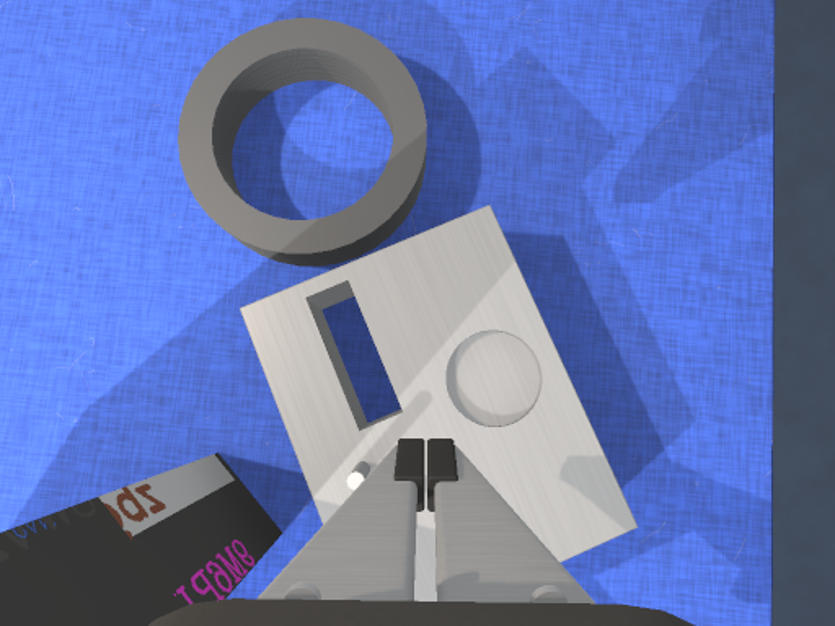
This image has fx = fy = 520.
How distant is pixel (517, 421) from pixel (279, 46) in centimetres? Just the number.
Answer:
18.4
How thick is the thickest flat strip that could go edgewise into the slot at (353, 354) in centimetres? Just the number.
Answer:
1.8
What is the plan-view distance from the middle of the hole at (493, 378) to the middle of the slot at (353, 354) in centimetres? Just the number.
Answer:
5.3
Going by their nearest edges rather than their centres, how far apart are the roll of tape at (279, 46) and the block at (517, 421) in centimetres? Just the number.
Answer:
1.0
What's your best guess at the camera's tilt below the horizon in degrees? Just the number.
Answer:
83
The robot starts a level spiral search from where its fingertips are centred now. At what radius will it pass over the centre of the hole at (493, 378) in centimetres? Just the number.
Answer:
3.3
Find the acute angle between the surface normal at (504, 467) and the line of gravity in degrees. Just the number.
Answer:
0
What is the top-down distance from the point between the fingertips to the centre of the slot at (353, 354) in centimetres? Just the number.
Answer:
3.9
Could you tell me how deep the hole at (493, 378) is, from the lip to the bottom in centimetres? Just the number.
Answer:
0.4
